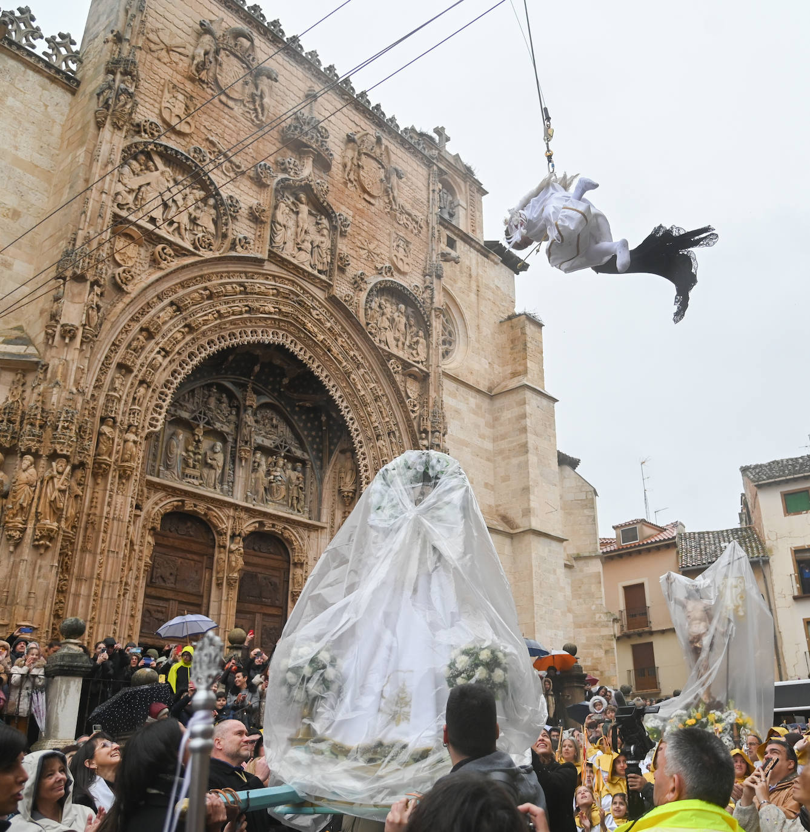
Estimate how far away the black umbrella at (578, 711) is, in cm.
925.8
